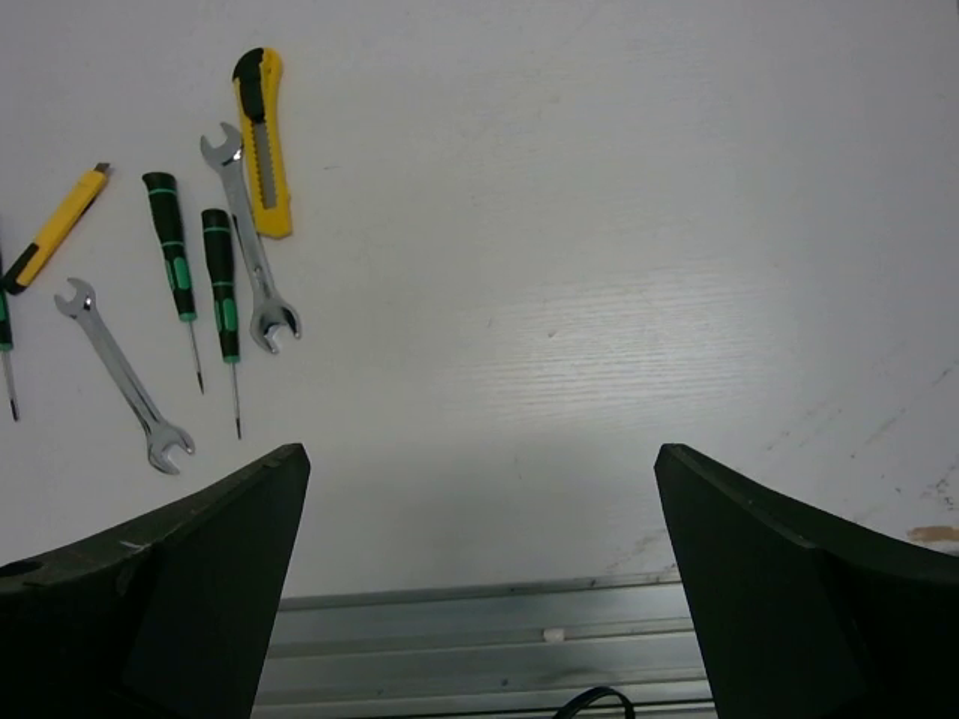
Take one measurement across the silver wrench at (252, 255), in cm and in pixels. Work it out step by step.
Real size ≈ 13.2 cm
Edge pixels: (219, 146), (276, 330)
Size in pixels = √((276 − 219)² + (330 − 146)²) = 193 px
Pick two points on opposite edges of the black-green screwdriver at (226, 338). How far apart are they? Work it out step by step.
Real size ≈ 14.1 cm
Edge pixels: (214, 208), (235, 427)
Size in pixels = √((235 − 214)² + (427 − 208)²) = 220 px
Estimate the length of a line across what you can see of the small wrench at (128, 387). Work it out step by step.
Real size ≈ 12.3 cm
Edge pixels: (71, 300), (169, 449)
Size in pixels = √((169 − 71)² + (449 − 300)²) = 178 px
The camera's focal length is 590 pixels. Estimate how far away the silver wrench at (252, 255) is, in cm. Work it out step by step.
Distance = focal length × real size / size in pixels = 590 × 13.2 / 193 = 40.4 cm
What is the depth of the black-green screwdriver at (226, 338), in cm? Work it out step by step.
Distance = focal length × real size / size in pixels = 590 × 14.1 / 220 = 37.8 cm
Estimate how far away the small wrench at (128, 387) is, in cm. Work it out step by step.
Distance = focal length × real size / size in pixels = 590 × 12.3 / 178 = 40.8 cm
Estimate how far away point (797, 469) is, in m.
0.35
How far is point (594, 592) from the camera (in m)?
0.36
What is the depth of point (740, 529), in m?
0.10
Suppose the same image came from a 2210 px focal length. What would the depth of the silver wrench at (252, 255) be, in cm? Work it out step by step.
Distance = focal length × real size / size in pixels = 2210 × 13.2 / 193 = 151.2 cm
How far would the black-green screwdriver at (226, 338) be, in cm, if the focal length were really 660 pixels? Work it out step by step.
Distance = focal length × real size / size in pixels = 660 × 14.1 / 220 = 42.3 cm
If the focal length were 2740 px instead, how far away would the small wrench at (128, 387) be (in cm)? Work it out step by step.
Distance = focal length × real size / size in pixels = 2740 × 12.3 / 178 = 189.3 cm
